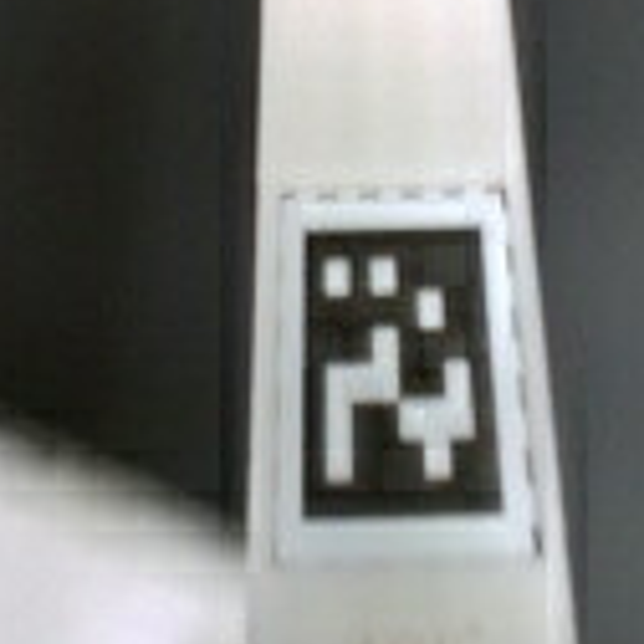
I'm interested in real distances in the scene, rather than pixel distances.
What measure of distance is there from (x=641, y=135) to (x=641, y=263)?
0.02 metres

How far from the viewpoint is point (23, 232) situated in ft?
0.72

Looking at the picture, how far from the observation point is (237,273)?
0.724 feet

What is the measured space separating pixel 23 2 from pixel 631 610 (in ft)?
0.63

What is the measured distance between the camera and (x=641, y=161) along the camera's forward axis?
0.756 ft

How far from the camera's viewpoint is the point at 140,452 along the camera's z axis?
0.22 metres

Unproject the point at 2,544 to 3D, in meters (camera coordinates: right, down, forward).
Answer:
(-0.083, 0.033, 0.214)

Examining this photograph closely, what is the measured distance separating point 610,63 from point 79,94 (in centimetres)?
14.9

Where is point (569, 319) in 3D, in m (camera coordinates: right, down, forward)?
(0.071, 0.000, 0.227)

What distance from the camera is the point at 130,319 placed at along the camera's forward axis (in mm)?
219

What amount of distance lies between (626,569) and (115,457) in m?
0.14

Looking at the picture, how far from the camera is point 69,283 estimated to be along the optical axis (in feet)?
0.72

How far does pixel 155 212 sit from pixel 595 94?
126 millimetres

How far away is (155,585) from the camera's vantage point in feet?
0.71

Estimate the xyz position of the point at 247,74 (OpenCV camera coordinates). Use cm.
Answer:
(-2.0, -3.8, 22.2)

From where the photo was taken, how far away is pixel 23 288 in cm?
21.8

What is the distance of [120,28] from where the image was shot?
0.22 metres

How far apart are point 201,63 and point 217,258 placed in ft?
0.10
